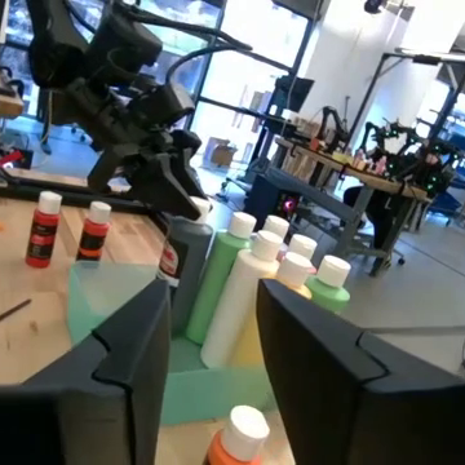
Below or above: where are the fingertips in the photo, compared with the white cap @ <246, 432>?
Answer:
Above
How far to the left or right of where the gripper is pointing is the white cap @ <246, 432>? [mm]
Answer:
Right: 29 mm
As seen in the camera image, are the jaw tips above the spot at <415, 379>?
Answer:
Yes
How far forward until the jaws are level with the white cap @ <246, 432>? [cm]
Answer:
10.3 cm
